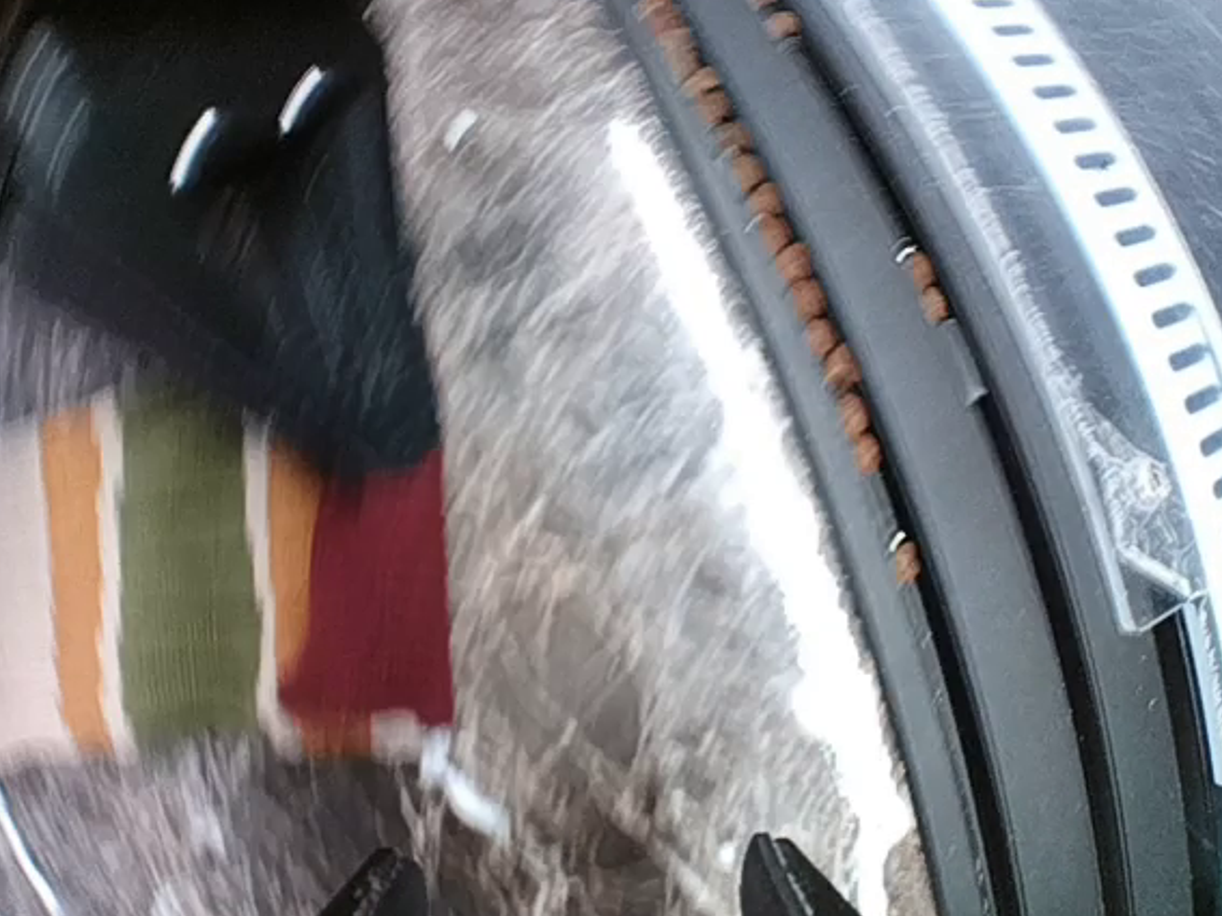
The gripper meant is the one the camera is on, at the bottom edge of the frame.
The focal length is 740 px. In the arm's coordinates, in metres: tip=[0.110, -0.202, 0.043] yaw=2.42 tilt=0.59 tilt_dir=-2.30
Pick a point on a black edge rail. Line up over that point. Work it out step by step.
Black edge rail: pixel (895, 623)
Where the gripper would land: (584, 812)
Offset right in the picture ≈ 0.061 m
Offset up in the picture ≈ 0.034 m
Picture right, in the arm's axes = (cos(yaw), sin(yaw)) = (cos(2.42), sin(2.42)) = (-0.751, 0.661)
Picture up, in the arm's axes = (-sin(yaw), cos(yaw)) = (-0.661, -0.751)
Move = offset right * picture right + offset up * picture up = 0.061 * (-0.751, 0.661) + 0.034 * (-0.661, -0.751) = (-0.068, 0.015) m
New position = tip + move = (0.110, -0.202) + (-0.068, 0.015) = (0.042, -0.187) m
Length of the move = sqrt((-0.068)^2 + 0.015^2) = 0.070 m
Lined up before the move (within 0.02 m)? 0.070 >= 0.02, so no
